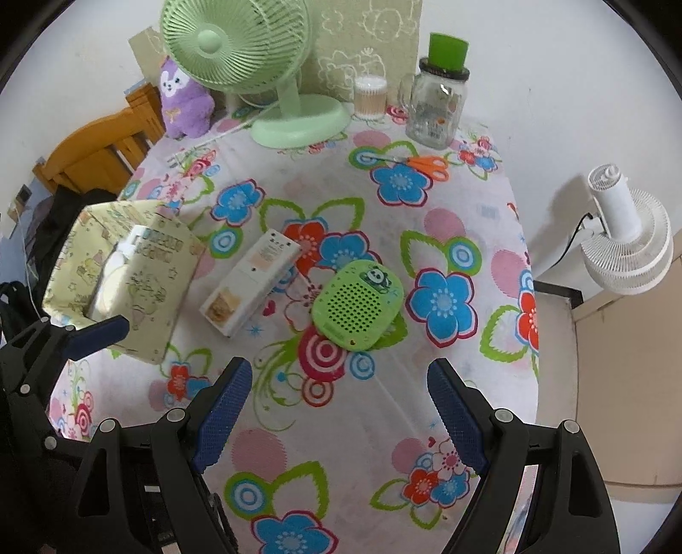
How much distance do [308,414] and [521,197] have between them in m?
0.72

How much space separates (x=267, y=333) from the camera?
25.6 cm

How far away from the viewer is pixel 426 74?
251mm

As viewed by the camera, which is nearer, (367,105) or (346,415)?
(346,415)

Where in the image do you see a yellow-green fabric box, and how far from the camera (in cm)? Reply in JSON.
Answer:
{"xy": [158, 290], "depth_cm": 22.4}

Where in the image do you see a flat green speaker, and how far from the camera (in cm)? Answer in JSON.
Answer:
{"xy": [358, 305], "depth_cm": 25.5}

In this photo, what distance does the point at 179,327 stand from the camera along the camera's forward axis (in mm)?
261

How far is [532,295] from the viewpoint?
0.26 m

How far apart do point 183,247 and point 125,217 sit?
0.10 m

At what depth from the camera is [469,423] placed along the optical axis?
0.07 meters

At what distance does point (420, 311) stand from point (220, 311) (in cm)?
20.2

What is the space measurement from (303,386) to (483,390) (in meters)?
0.18

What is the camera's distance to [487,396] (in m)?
0.22

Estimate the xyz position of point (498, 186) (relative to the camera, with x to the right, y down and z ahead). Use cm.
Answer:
(24.2, -16.0, 32.3)

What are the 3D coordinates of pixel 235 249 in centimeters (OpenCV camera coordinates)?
(-12.5, -5.1, 29.7)

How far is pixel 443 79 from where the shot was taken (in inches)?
9.47

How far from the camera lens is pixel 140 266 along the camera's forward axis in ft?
0.64

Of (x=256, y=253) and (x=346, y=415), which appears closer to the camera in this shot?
(x=346, y=415)

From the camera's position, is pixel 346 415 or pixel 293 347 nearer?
pixel 346 415
